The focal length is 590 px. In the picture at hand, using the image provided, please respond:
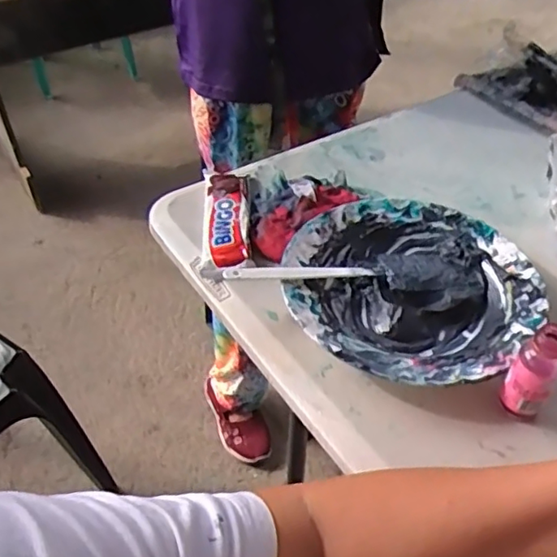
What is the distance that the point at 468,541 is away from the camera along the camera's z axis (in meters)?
0.328

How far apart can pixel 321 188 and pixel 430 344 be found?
0.215 meters

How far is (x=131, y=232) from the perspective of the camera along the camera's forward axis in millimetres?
1644

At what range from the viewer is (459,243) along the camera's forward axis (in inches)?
21.84

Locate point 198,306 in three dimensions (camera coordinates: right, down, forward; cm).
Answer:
(-20.3, 7.1, 148.4)

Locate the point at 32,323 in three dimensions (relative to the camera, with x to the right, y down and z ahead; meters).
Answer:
(-0.573, 0.105, 1.367)

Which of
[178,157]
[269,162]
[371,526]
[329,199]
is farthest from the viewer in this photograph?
[178,157]

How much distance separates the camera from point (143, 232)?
1.648 m

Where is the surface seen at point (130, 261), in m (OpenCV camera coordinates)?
(-0.392, -0.044, 1.550)

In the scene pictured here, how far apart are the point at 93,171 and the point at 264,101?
1.034 m

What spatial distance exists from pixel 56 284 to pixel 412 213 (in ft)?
3.797

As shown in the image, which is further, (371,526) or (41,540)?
(371,526)

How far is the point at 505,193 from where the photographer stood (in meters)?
0.653

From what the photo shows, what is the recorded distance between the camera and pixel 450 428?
17.16 inches

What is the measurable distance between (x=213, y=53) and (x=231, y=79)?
0.186 feet

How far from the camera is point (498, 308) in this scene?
0.502 meters

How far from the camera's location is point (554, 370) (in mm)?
403

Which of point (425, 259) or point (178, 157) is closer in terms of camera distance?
point (425, 259)

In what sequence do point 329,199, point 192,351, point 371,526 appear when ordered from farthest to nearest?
point 192,351
point 329,199
point 371,526

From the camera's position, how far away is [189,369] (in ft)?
4.277

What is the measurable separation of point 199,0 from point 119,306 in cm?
83.3

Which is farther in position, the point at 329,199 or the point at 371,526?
the point at 329,199

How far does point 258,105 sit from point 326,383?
1.645ft
